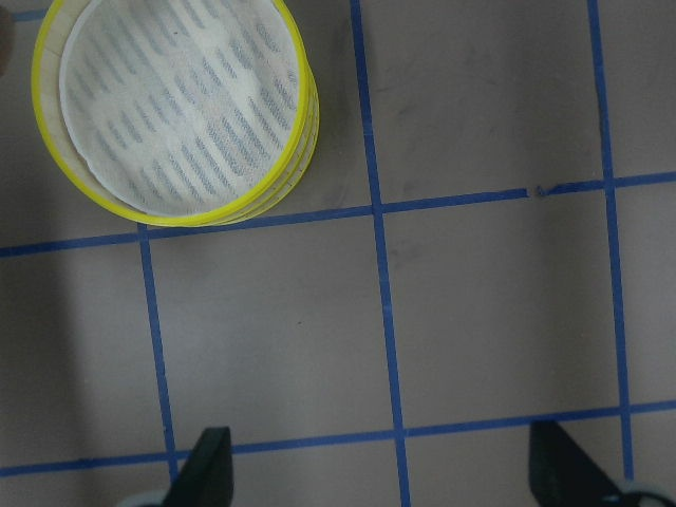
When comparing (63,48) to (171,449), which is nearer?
(63,48)

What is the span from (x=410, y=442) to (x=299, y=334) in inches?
6.52

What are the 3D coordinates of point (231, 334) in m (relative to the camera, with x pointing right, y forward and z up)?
(-0.119, 0.515, -0.089)

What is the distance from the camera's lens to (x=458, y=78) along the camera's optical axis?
49.3 centimetres

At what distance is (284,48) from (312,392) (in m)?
0.339

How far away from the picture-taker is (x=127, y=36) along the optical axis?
40.8 cm

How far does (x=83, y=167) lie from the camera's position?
1.316 feet

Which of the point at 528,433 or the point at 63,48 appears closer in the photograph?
the point at 63,48

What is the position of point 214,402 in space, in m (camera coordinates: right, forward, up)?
(-0.138, 0.521, -0.163)

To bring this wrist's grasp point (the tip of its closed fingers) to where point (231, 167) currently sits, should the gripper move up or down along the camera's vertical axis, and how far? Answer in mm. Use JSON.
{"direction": "up", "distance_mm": 131}

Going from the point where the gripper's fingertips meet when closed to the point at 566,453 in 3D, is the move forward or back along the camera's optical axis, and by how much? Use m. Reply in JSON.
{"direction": "back", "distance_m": 0.036}

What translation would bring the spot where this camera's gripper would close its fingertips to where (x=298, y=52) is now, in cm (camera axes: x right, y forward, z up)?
(-4.6, 21.7, 21.3)

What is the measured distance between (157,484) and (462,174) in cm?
46.3

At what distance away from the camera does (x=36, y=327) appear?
1.696 feet

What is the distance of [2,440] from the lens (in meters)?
0.527

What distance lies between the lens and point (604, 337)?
1.674 feet

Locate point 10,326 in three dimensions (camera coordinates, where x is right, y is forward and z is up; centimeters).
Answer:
(-35.6, 51.7, -8.2)

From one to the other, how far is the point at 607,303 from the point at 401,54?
33.4 cm

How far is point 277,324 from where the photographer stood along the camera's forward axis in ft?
1.685

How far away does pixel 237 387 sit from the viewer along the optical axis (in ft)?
1.702

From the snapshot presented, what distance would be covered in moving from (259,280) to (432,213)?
0.632 ft

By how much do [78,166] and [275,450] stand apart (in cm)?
34.1

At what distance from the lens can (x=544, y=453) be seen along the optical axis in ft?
0.442

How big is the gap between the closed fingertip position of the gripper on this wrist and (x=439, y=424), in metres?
0.391

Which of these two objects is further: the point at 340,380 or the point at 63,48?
the point at 340,380
